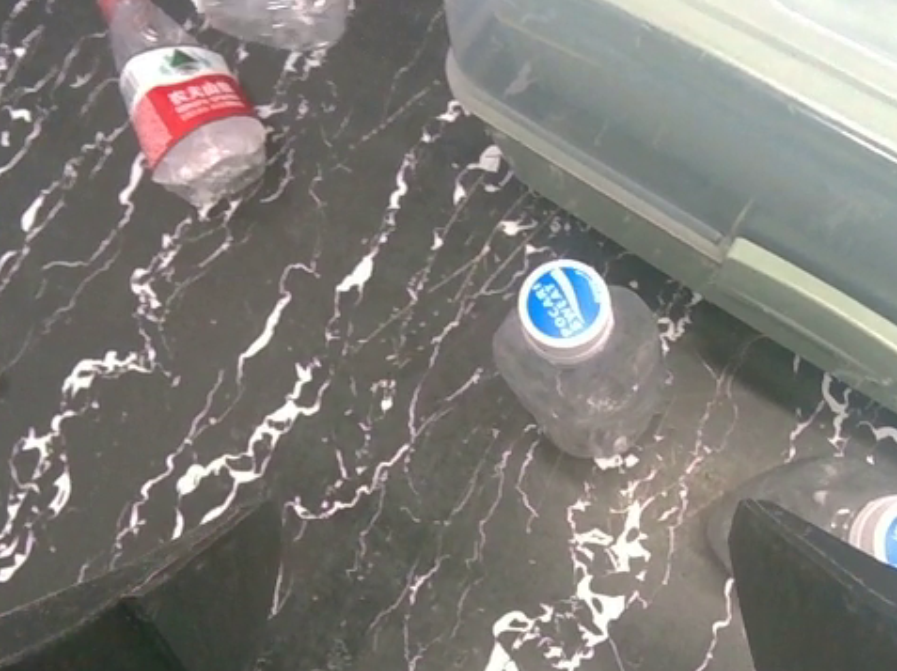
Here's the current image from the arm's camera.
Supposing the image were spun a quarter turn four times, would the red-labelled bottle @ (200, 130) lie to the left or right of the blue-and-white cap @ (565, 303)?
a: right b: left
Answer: b
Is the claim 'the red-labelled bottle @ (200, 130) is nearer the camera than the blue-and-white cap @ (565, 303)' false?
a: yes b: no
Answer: a
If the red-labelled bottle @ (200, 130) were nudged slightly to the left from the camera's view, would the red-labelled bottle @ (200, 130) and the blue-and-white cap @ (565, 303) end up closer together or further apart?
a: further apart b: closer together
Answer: a
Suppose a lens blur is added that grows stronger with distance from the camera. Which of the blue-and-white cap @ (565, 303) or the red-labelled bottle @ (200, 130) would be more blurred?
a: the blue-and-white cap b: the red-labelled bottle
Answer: b
